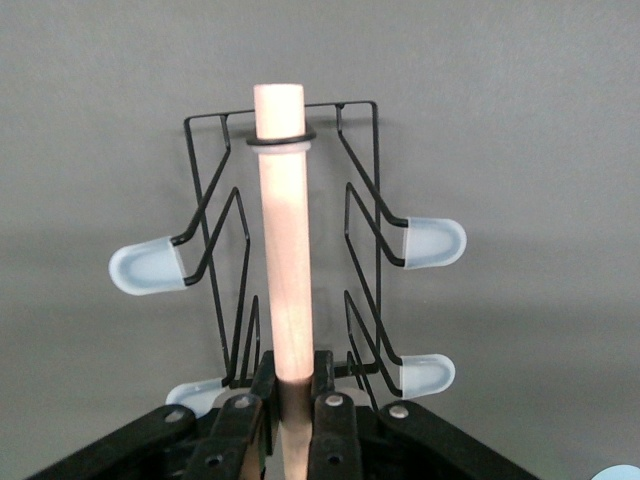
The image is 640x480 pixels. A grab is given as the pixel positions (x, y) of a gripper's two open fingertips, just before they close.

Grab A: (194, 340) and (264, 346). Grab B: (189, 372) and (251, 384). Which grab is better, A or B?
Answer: A

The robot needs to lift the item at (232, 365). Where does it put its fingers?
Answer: [[206, 323], [254, 327]]

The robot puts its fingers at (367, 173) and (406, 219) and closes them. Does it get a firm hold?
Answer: Yes

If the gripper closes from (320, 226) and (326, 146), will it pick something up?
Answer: No

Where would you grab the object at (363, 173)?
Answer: [[323, 167], [375, 136]]

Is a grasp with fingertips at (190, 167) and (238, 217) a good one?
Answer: Yes

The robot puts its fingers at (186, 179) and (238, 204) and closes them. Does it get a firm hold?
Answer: Yes

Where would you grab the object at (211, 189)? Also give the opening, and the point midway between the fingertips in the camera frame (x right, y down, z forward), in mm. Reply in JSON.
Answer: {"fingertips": [[179, 188], [242, 193]], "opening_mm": 46, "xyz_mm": [-84, -40, 289]}

